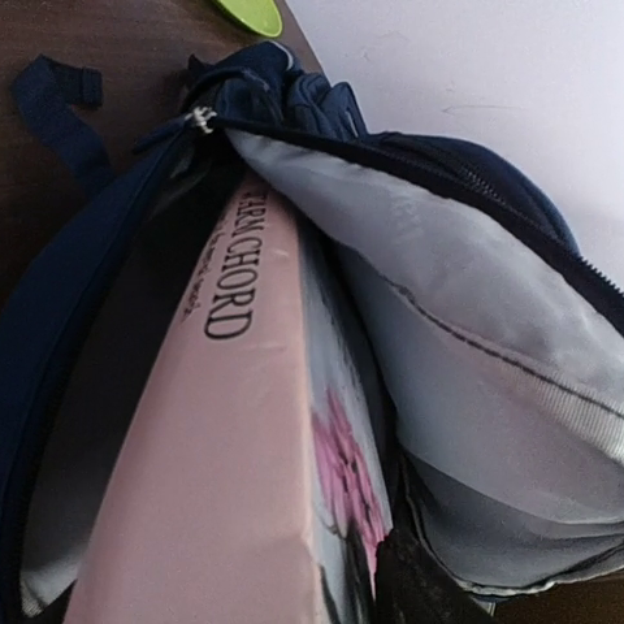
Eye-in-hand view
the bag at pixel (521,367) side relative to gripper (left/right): Right.
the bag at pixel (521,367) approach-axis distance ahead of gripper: 0.014 metres.
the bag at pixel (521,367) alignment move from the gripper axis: Right 0.059 metres, then up 0.041 metres.
